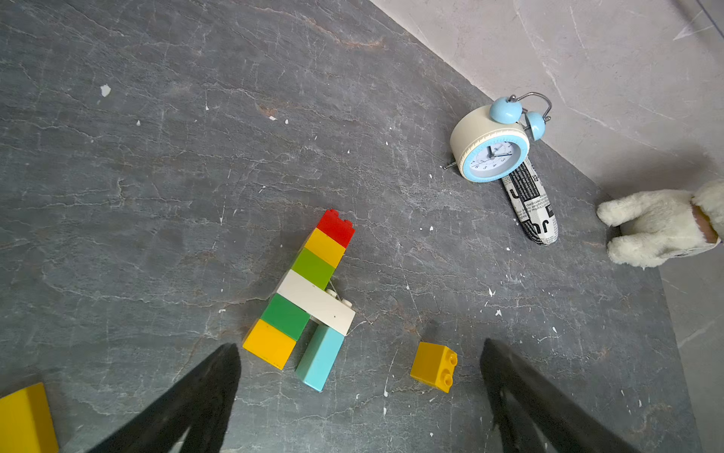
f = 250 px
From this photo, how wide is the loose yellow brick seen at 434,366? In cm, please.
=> 3.8
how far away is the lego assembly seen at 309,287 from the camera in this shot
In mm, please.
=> 200
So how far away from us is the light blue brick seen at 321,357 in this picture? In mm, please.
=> 189
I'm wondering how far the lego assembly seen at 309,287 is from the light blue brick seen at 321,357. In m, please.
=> 0.049
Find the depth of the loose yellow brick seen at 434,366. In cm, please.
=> 22.5
